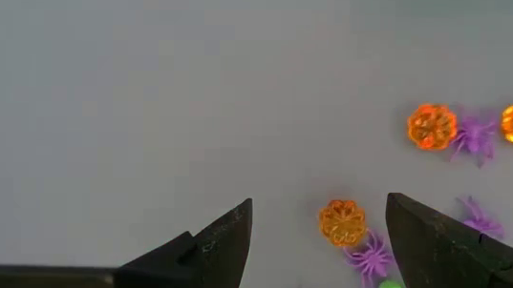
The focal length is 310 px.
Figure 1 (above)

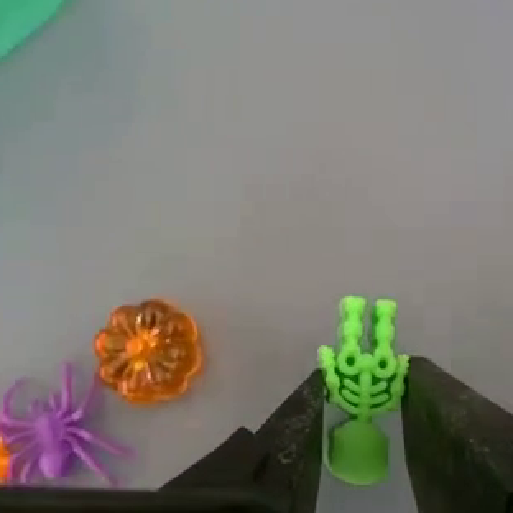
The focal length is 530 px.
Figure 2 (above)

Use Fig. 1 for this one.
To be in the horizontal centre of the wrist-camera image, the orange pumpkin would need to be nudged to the left.
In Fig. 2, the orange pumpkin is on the left.
